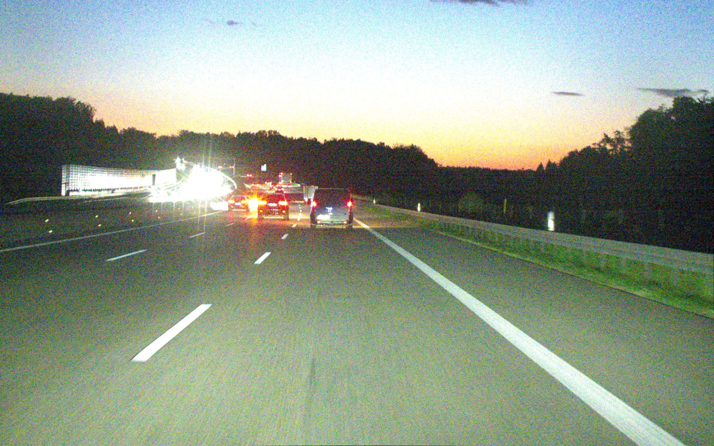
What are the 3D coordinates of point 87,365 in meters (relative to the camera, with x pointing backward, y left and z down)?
(-11.48, 2.40, 1.32)

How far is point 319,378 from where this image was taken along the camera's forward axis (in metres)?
11.0

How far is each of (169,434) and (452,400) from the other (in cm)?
251

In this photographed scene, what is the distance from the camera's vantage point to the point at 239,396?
9875mm

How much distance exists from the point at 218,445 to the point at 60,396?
217 cm

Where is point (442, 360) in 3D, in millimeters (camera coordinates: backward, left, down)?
(-12250, -844, 1357)

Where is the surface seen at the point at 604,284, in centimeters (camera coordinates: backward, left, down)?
(-2391, -469, 123)

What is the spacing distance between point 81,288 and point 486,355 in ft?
32.0

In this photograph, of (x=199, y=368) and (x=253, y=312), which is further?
(x=253, y=312)

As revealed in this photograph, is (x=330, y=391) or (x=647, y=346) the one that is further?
(x=647, y=346)

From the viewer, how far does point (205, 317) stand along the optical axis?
16.3 metres

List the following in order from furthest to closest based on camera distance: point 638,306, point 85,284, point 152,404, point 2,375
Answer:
point 85,284
point 638,306
point 2,375
point 152,404

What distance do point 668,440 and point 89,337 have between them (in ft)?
24.5

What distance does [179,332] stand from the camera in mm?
14519

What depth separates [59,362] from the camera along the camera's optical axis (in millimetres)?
11782

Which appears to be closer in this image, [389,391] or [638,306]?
[389,391]

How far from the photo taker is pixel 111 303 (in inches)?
716

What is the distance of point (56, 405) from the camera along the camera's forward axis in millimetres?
9299

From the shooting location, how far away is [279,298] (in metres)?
19.5

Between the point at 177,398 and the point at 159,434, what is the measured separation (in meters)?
1.45

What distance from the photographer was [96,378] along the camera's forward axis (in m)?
10.8

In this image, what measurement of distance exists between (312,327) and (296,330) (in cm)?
44

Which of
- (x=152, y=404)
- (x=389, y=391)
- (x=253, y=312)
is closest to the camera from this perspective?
(x=152, y=404)
